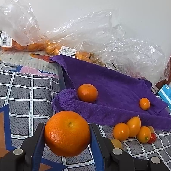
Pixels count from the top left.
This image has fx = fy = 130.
[request] What's the depth to the round orange @ (x=67, y=133)? A rough figure will do.
[reply] 4 inches.
[request] would the round orange @ (x=67, y=133) be more than 2 inches across
(Y/N)
[reply] N.
